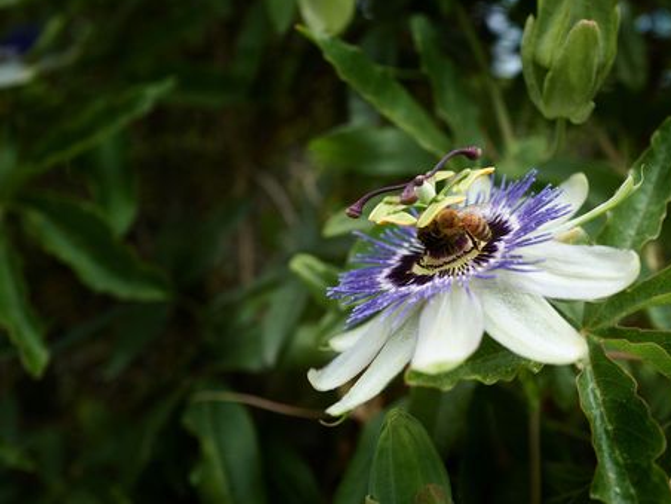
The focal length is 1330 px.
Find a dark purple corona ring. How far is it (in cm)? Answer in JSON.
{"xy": [459, 262], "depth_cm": 26.0}
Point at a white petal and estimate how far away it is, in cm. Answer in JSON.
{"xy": [575, 271], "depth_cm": 24.3}
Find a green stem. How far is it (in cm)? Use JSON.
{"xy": [487, 81], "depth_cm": 35.6}
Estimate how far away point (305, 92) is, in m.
0.452
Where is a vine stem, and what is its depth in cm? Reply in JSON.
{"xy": [257, 403], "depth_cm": 34.2}
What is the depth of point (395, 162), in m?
0.337
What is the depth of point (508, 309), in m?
0.240
